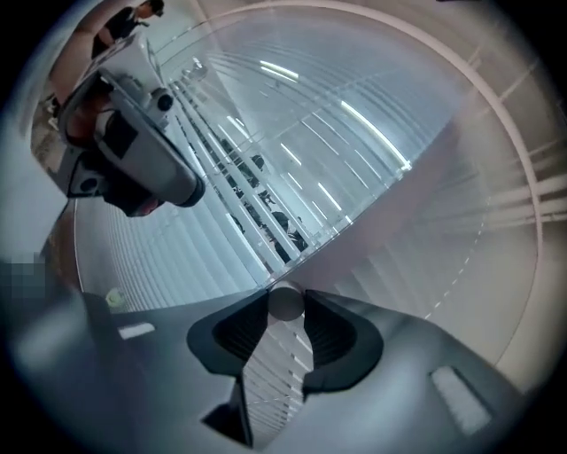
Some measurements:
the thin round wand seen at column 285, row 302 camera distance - 4 inches
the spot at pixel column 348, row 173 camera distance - 6 inches
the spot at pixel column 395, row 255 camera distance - 5 inches
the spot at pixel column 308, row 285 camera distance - 5 inches
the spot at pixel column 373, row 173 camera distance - 6 inches
